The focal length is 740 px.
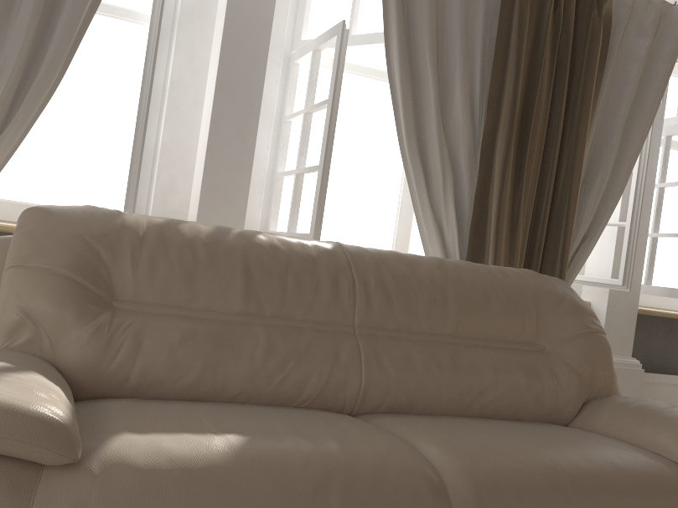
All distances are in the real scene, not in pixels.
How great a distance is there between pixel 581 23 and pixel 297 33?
130 centimetres

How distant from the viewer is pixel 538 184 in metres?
3.13

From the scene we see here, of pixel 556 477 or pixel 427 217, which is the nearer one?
pixel 556 477

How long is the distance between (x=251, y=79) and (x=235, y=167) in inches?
14.5

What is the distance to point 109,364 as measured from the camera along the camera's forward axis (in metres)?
1.71

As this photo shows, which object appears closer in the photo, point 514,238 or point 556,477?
point 556,477

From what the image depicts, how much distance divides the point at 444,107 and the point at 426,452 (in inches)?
69.1

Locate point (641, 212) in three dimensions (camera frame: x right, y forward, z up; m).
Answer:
(1.55, 3.83, 0.21)

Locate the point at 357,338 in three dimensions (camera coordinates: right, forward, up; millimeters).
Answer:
(50, 2011, -229)

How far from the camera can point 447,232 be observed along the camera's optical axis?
9.90 ft

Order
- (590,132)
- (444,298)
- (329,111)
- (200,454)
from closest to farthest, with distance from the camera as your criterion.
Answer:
(200,454) → (444,298) → (329,111) → (590,132)

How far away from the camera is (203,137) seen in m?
3.10

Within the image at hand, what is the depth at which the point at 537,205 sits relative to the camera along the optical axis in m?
3.12

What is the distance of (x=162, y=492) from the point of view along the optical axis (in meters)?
1.27

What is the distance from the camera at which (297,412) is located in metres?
1.79

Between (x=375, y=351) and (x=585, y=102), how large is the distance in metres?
1.71

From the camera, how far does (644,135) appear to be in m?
3.34

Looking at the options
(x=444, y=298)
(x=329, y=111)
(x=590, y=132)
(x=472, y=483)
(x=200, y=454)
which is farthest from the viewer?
(x=590, y=132)

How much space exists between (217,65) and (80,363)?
5.48 ft

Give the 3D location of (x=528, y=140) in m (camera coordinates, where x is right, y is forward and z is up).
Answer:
(0.76, 3.01, 0.46)

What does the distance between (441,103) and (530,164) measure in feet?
1.48

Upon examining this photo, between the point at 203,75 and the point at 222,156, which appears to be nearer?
the point at 222,156

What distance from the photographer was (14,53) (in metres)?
2.38
